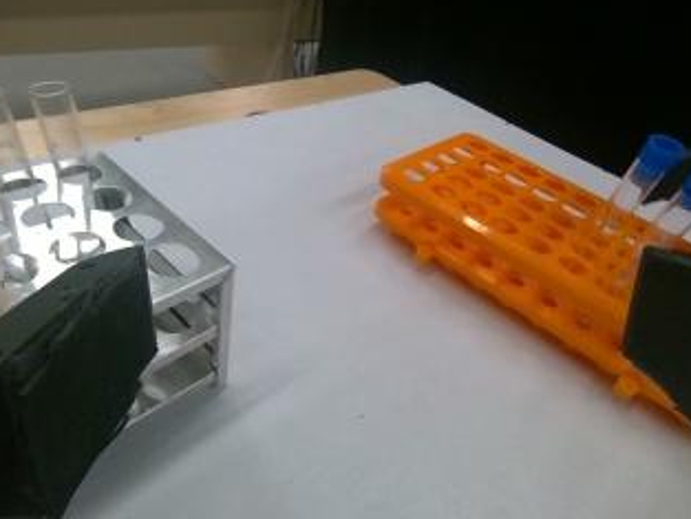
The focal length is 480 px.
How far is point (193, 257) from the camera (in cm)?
18.1
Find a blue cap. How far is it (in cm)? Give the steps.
Position in the image: (661, 153)
Edge pixels: (647, 181), (668, 137)
Size in the image = sqrt((668 - 647)^2 + (181 - 137)^2) = 49 px
Actual size ≈ 2.2 cm
Depth = focal length * actual size / size in the image = 480 * 2.2 / 49 = 21.6 cm
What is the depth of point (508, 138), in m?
0.530
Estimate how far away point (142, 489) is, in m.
0.184
